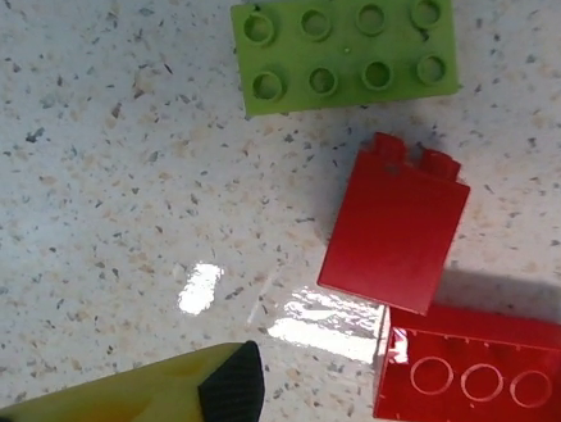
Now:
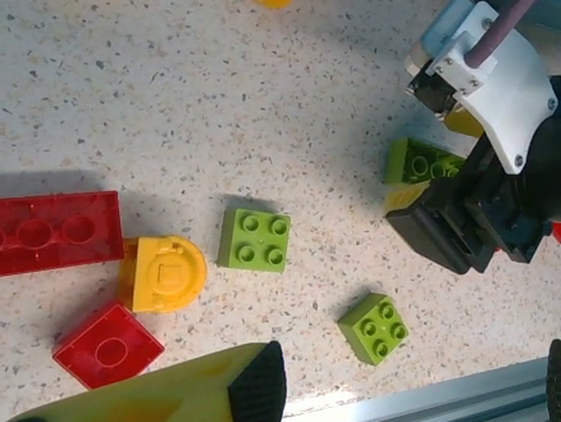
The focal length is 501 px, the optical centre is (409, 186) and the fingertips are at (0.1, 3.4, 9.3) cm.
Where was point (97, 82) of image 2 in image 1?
out of view
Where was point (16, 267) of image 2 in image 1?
[449, 418]
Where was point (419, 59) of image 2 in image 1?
out of view
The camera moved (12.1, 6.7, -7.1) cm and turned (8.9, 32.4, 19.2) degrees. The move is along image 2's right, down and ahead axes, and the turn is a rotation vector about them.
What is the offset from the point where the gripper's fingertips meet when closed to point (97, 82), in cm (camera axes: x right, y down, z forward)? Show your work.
Match in image 1: out of view, so can't triangulate
Estimated depth: about 24.6 cm
Right of the camera: about -15.5 cm
Down from the camera: about -5.2 cm
Offset = (right, down, depth) - fingertips = (-15.5, -5.2, 24.6) - (0.1, 3.4, 9.3) = (-15.6, -8.6, 15.3) cm
Would the fingertips close on that exact spot? no
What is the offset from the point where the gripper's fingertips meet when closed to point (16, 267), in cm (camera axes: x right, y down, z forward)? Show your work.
Match in image 1: (449, 418)
Lens distortion: small
Corrected for the turn = (449, 418) rotated by (-8.9, -32.4, -19.2) degrees = (249, 565)
Parallax in y = 565 - 267 = 298 px
Pixels from centre = 565 - 186 = 379 px
Depth = (focal length * move down - pixels from centre * move ahead) / parallax = (501 * 6.7 - 379 * (-7.1)) / 298 = (3356.7 - (-2690.9)) / 298 = 6047.6 / 298 = 20.3 cm
Right of the camera: about -16.2 cm
Down from the camera: about 3.3 cm
Offset = (right, down, depth) - fingertips = (-16.2, 3.3, 20.3) - (0.1, 3.4, 9.3) = (-16.3, -0.1, 11.0) cm
Would the fingertips close on that exact spot? no
